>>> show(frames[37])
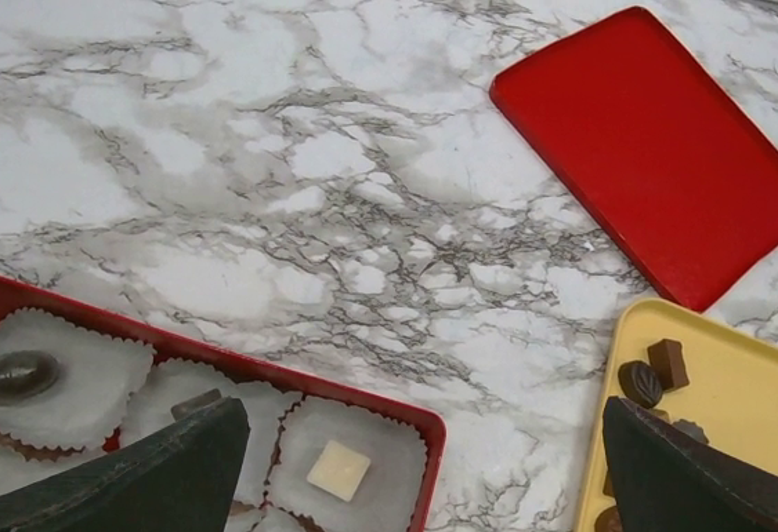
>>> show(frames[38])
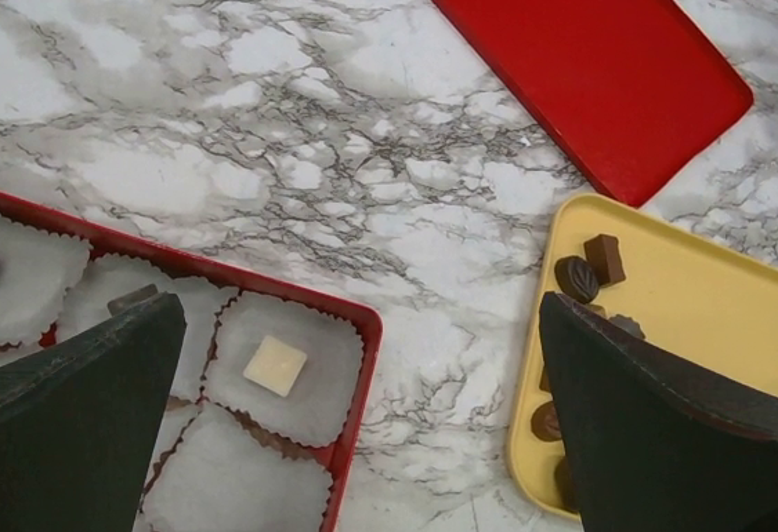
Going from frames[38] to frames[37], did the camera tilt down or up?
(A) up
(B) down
(A) up
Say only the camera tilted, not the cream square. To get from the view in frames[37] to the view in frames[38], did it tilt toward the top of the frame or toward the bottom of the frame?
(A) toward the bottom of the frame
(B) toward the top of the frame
(A) toward the bottom of the frame
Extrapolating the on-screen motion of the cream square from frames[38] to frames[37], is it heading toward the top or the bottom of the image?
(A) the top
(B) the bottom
(B) the bottom
